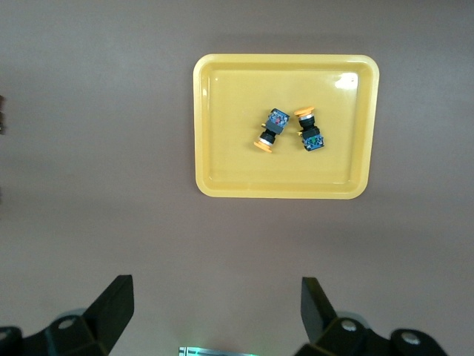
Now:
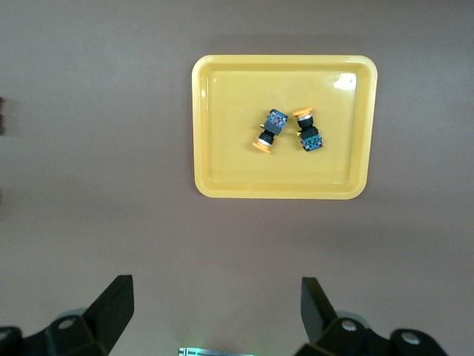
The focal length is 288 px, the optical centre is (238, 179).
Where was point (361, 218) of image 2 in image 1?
[362, 218]
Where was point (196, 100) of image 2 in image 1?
[197, 99]
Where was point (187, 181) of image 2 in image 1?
[188, 180]
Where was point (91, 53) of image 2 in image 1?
[92, 52]
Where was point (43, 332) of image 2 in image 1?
on the gripper
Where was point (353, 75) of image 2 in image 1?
[355, 74]
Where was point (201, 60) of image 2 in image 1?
[203, 59]
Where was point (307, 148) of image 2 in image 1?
[309, 148]
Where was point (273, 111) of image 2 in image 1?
[274, 111]
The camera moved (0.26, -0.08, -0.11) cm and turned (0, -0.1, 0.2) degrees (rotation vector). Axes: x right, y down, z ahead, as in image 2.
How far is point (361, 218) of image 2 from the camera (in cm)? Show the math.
In image 1: (362, 218)
Lens distortion: small
With the camera's turn undone = (362, 218) rotated by (0, 0.1, -0.2) degrees = (363, 218)
Parallax in x = 363 - 361 = 2 px, too small to triangulate
Depth ≈ 59.4 cm
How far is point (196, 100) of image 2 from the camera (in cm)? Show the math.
In image 1: (197, 99)
Lens distortion: small
With the camera's turn undone = (197, 99) rotated by (0, 0.1, -0.2) degrees = (197, 99)
Parallax in x = 197 - 196 = 1 px, too small to triangulate
Depth ≈ 53.1 cm
